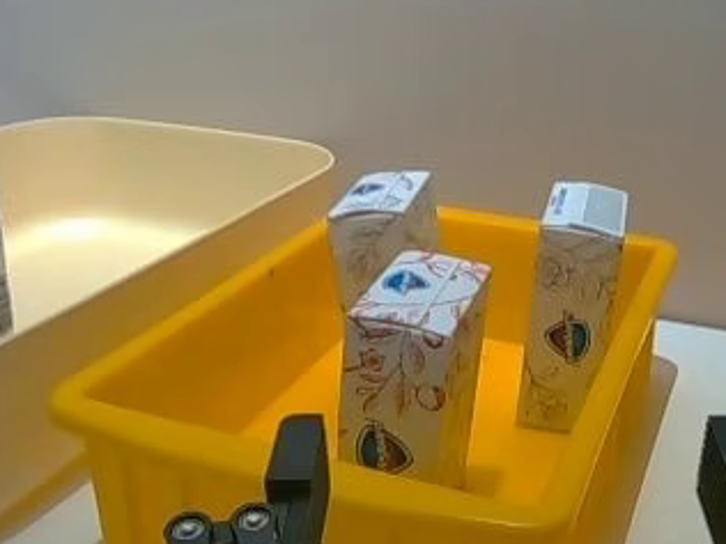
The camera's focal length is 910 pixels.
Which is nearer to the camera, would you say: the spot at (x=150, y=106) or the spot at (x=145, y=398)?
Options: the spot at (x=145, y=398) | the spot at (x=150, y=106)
the spot at (x=145, y=398)
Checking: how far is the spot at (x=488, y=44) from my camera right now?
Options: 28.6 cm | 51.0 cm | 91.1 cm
51.0 cm
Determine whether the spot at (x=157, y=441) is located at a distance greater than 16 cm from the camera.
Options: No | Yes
Yes
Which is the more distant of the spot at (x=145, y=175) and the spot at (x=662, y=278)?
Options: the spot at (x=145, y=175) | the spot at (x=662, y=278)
the spot at (x=145, y=175)
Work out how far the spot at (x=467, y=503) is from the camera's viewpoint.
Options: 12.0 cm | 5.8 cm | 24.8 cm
24.8 cm
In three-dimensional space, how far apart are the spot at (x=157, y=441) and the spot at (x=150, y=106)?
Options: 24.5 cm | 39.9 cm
39.9 cm
